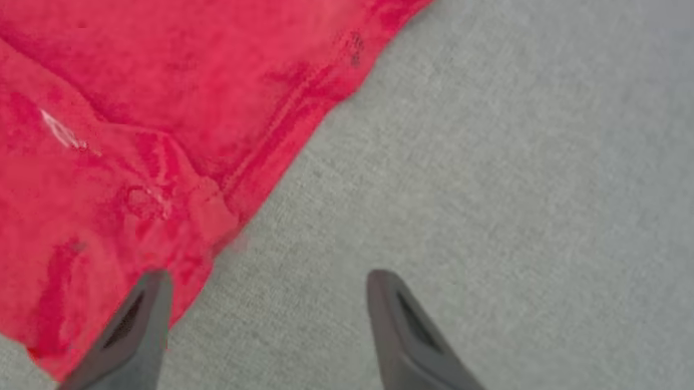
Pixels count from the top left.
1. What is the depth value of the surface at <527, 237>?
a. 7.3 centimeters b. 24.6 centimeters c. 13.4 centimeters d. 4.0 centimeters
b
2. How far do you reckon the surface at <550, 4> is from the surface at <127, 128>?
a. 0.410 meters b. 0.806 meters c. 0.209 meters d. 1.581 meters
c
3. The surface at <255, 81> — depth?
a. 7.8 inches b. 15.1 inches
a
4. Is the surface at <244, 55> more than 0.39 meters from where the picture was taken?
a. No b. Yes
a
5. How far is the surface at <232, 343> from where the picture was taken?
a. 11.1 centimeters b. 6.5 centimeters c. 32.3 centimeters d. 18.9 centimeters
d
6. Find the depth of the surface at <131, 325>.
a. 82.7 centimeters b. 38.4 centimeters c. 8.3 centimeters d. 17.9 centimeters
c
